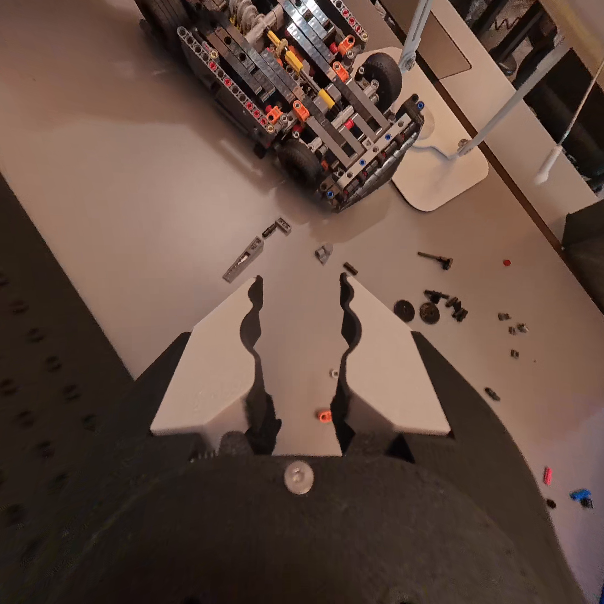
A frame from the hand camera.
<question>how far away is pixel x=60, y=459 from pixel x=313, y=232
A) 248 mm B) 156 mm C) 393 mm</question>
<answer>A</answer>
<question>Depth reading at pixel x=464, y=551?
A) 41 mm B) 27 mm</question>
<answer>A</answer>
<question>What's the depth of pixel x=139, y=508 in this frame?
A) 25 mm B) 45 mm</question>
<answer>B</answer>
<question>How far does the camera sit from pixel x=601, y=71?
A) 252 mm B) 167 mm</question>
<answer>B</answer>
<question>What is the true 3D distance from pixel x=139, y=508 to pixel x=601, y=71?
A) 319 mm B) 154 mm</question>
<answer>A</answer>
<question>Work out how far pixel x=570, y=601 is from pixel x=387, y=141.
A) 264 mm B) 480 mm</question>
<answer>A</answer>
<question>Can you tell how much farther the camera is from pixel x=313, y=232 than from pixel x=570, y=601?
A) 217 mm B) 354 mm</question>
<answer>A</answer>
